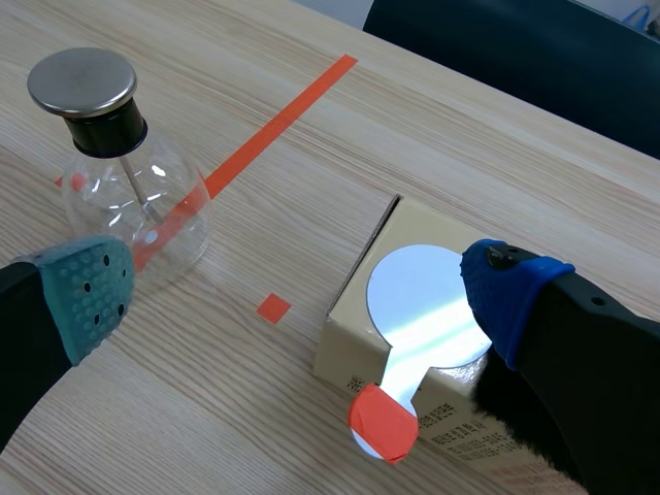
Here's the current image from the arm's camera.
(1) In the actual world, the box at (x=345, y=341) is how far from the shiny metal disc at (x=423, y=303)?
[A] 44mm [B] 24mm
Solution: [A] 44mm
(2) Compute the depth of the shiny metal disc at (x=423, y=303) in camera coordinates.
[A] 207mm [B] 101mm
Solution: [A] 207mm
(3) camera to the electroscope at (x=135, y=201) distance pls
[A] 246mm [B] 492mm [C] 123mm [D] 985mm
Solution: [A] 246mm
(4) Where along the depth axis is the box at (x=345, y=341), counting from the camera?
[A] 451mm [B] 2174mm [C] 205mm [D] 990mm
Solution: [C] 205mm
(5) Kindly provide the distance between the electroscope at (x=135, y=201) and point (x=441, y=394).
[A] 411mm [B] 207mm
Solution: [B] 207mm
